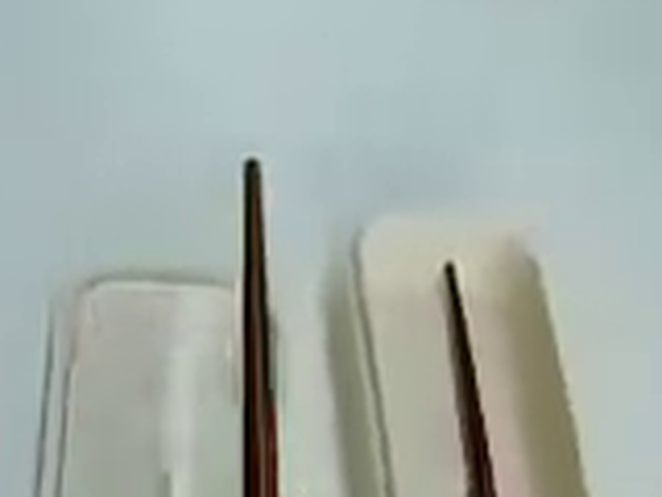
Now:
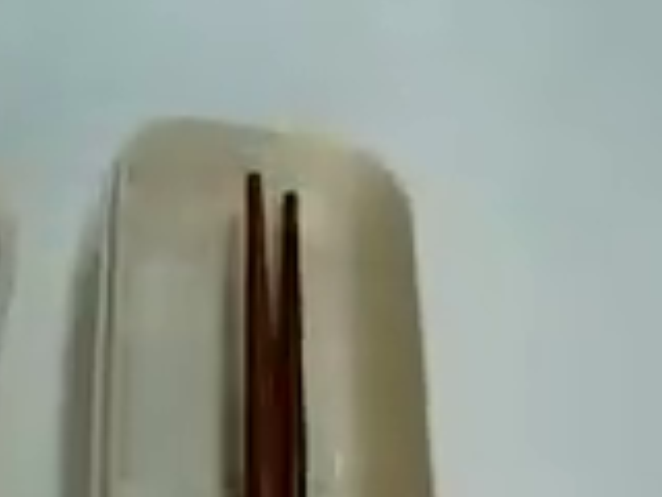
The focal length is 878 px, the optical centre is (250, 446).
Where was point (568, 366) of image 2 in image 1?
[656, 368]
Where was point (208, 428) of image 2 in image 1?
[432, 434]
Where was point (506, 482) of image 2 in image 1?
[625, 454]
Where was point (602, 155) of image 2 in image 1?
[659, 207]
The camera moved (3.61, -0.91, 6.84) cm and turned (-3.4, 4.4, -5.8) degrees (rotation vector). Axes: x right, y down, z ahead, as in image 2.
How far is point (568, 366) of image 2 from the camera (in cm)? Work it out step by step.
In image 1: (656, 368)
Lens distortion: too large to triangulate
Depth by eye ≈ 17.9 cm
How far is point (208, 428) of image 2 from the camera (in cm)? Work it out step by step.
In image 1: (432, 434)
Lens distortion: small
With the camera's turn undone = (432, 434) rotated by (3.4, -4.4, 5.8) degrees = (366, 397)
Shift in x = 366 − 208 = 158 px
Pixels from centre = 366 − 250 = 116 px
Depth = (focal length × move right − pixels from centre × move ahead) ÷ shift = (878 × 3.61 − 116 × 6.84) ÷ 158 = (3169.58 − 793.44) ÷ 158 = 2376.14 ÷ 158 = 15.0 cm
